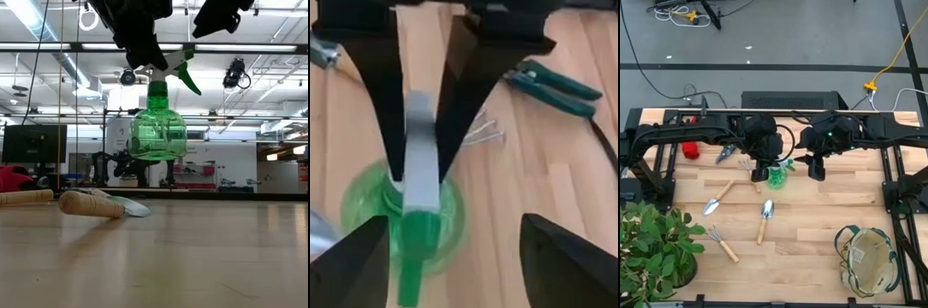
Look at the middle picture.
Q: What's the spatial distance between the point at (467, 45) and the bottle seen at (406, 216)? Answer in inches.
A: 2.7
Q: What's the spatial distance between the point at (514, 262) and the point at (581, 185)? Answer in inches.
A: 4.5
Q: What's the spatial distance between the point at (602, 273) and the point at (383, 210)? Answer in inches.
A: 6.8
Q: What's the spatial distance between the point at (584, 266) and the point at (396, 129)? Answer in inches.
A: 4.2
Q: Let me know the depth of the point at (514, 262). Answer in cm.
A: 39.4
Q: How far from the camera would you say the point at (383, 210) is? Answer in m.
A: 0.231
